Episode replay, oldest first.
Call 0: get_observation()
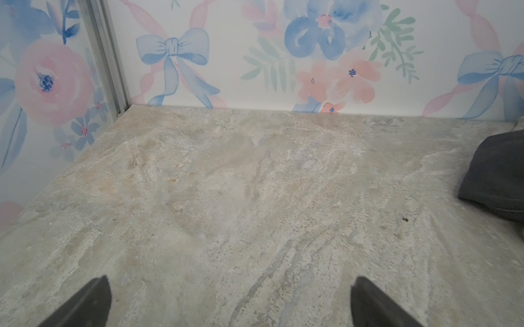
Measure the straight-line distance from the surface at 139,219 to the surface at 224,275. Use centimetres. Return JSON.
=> {"result_cm": 11.1}
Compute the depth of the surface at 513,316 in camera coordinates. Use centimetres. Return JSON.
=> {"result_cm": 22.0}
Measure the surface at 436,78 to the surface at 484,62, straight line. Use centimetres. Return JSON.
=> {"result_cm": 6.8}
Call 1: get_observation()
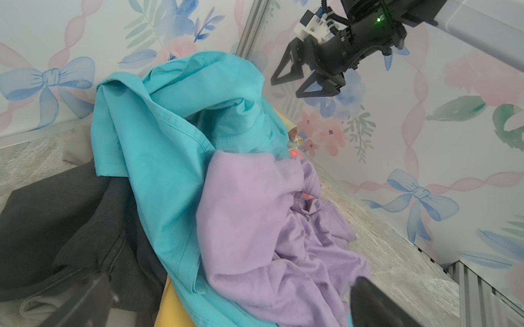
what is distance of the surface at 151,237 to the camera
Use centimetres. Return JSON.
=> {"result_cm": 25.1}
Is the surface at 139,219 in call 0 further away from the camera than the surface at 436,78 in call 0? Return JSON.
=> {"result": false}
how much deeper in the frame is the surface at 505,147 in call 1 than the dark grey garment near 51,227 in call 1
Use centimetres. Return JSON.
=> {"result_cm": 27.3}
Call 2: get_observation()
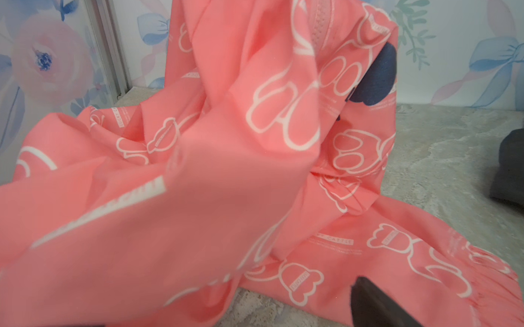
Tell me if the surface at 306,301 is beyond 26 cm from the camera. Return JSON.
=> {"result": false}
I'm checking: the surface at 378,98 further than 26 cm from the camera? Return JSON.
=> {"result": false}
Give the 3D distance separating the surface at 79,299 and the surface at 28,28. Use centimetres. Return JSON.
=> {"result_cm": 39.4}
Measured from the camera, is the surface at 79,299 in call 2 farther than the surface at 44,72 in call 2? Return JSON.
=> {"result": false}
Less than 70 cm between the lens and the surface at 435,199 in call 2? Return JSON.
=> {"result": true}
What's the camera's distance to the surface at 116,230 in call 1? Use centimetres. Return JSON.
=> {"result_cm": 25.5}
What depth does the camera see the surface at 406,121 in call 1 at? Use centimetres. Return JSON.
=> {"result_cm": 60.8}
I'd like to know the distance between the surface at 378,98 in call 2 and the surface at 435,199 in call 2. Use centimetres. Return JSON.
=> {"result_cm": 15.0}
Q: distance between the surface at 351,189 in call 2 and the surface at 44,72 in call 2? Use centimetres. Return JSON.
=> {"result_cm": 42.2}
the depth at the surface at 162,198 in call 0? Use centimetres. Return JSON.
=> {"result_cm": 28.6}
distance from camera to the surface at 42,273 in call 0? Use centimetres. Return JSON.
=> {"result_cm": 20.6}
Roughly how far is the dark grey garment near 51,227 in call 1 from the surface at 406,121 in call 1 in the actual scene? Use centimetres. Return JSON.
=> {"result_cm": 67.8}
